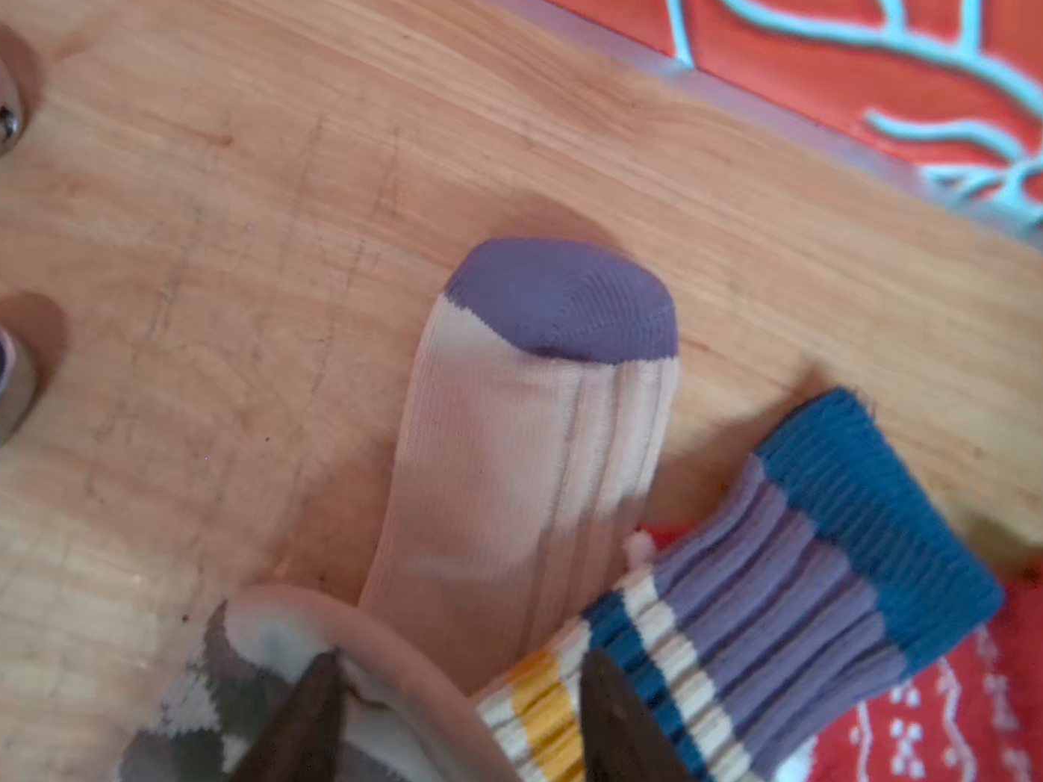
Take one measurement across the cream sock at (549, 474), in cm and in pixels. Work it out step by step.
Physical size ~ 7.4 cm
Opposite edges: (400, 437), (643, 497)
Size in pixels = sqrt((643 - 400)**2 + (497 - 437)**2) = 250 px
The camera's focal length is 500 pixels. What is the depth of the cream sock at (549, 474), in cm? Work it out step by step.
Depth = focal length * physical size / size in pixels = 500 * 7.4 / 250 = 14.8 cm
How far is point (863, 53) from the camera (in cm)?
18.3
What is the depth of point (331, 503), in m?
0.14
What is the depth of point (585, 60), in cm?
19.4
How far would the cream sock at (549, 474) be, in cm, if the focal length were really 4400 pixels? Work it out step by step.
Depth = focal length * physical size / size in pixels = 4400 * 7.4 / 250 = 130.2 cm
